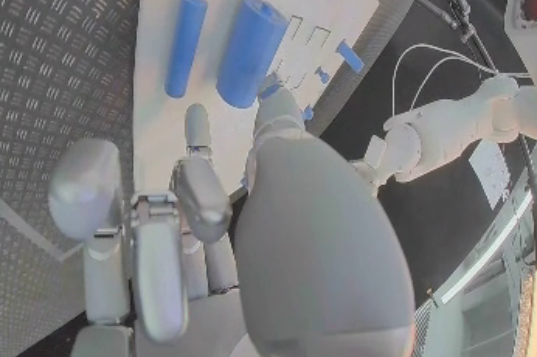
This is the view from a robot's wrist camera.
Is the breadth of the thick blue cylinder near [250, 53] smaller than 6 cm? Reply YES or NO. YES
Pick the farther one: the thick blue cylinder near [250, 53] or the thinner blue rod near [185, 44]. thick blue cylinder
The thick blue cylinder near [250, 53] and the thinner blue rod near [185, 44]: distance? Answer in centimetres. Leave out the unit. 4.5
